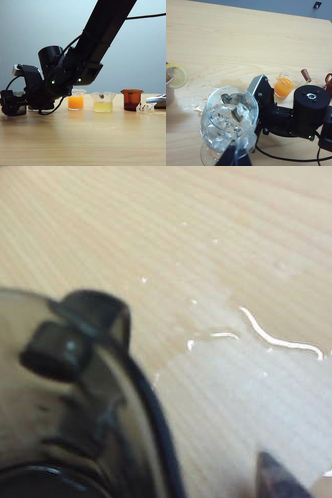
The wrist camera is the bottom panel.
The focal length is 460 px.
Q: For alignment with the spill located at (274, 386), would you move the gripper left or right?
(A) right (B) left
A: (A)
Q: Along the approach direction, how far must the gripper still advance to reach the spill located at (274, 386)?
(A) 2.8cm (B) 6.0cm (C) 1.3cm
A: (A)
